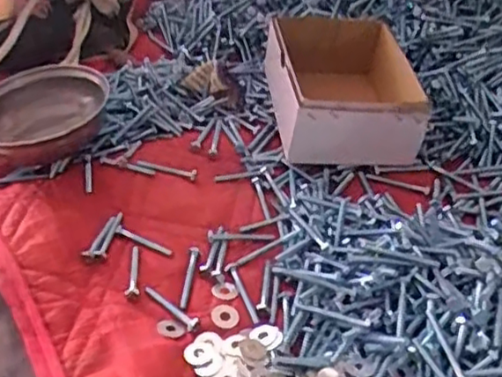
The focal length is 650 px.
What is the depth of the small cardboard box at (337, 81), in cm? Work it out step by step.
Endpoints: (269, 92), (425, 93)
True size ≈ 16.4 cm
Size in pixels = √((425 - 269)² + (93 - 92)²) = 156 px
Depth = focal length · true size / size in pixels = 650 · 16.4 / 156 = 68.3 cm
